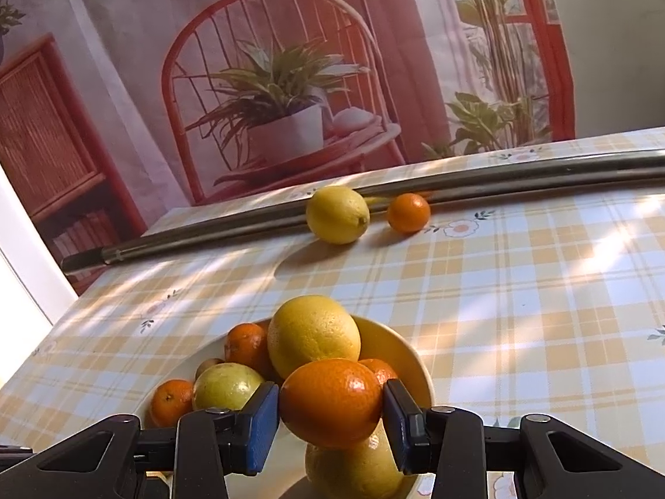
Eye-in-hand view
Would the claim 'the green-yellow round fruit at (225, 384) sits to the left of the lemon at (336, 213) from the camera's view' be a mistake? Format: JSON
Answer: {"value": "no"}
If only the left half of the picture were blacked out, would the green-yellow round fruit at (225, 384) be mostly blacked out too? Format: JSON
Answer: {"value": "yes"}
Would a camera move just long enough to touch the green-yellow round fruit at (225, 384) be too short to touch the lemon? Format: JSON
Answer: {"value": "yes"}
